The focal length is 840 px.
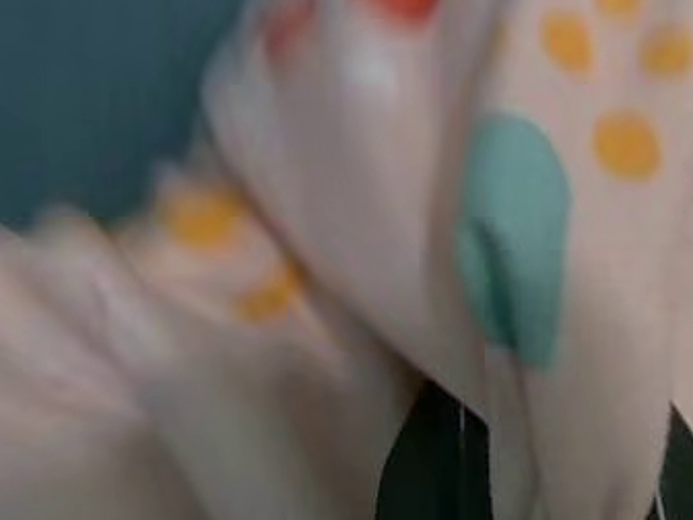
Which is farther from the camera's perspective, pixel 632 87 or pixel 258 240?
pixel 258 240

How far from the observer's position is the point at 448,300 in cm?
7.7

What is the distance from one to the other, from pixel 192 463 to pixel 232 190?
33 mm

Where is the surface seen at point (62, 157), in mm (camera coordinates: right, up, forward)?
(-57, 21, 176)

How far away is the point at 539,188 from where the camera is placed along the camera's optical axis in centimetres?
7.0

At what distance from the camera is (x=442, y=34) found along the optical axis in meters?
0.091

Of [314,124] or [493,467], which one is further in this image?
[314,124]

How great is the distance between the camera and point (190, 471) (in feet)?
0.302

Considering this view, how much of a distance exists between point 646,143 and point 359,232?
0.100ft

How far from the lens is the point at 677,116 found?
3.21 inches

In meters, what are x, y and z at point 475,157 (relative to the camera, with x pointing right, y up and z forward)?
(0.011, 0.009, 0.073)

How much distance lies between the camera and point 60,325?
10.1 centimetres

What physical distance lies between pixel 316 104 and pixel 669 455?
2.14 inches

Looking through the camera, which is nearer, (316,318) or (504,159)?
(504,159)

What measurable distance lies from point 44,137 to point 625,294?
0.137 metres

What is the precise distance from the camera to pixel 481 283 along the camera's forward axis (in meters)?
0.070

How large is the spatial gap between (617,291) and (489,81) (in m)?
0.025

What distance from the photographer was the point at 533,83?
8.0 cm

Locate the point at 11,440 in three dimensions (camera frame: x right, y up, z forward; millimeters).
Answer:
(-37, -20, 98)

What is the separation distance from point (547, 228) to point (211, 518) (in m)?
0.050

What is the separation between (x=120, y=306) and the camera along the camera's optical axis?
102 millimetres
